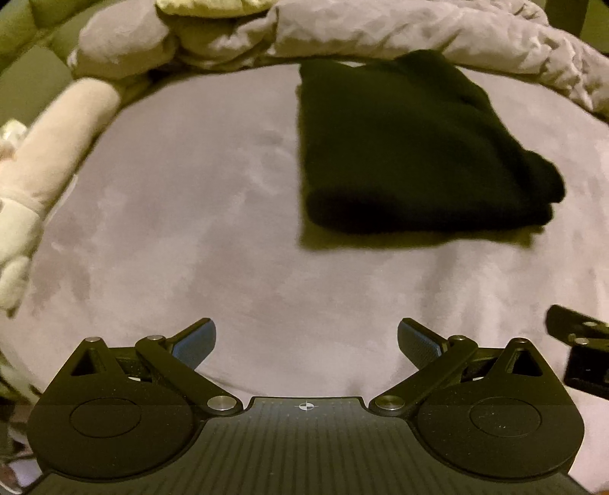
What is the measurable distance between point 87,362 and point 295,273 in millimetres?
201

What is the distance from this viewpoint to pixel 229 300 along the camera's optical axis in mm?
253

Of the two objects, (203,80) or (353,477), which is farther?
(203,80)

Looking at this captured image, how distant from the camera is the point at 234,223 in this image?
0.293 m

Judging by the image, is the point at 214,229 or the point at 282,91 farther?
the point at 282,91

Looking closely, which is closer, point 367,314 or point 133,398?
point 133,398

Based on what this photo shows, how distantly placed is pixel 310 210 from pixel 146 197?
0.229 m

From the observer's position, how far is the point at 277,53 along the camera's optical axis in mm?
468

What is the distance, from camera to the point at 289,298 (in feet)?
0.820

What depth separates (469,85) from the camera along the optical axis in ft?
0.926

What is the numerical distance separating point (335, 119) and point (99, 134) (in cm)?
49.9

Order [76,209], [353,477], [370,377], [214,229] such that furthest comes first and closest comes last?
[76,209]
[214,229]
[370,377]
[353,477]

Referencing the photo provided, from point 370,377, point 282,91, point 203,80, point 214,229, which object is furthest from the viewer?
point 203,80

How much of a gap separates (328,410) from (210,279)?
0.228 meters

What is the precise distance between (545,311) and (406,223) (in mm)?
182

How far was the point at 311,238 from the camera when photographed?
27.6cm

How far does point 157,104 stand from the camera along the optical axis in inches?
18.08

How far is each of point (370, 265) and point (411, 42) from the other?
0.471 metres

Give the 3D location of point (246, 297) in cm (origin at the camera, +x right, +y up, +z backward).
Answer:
(-5.5, -4.3, -25.4)

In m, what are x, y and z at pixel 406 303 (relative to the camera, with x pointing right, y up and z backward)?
(0.089, -0.046, -0.236)

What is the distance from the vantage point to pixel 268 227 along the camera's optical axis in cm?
28.7

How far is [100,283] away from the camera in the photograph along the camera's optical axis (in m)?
0.274

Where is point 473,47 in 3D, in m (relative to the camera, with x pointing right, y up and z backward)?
(0.344, 0.416, -0.390)
